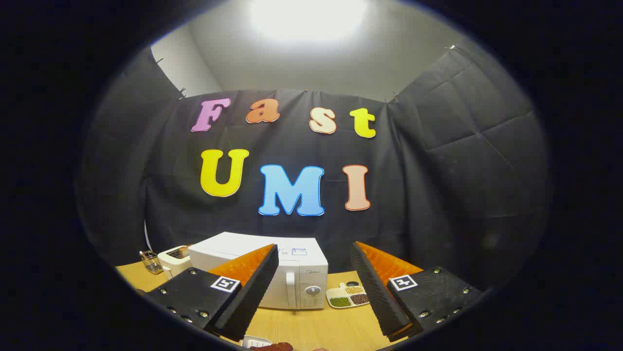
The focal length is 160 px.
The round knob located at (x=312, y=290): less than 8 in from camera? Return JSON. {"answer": false}
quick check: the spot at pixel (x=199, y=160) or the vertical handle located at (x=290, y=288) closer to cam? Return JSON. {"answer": "vertical handle located at (x=290, y=288)"}
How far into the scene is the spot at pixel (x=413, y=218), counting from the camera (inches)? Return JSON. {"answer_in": 26.4}
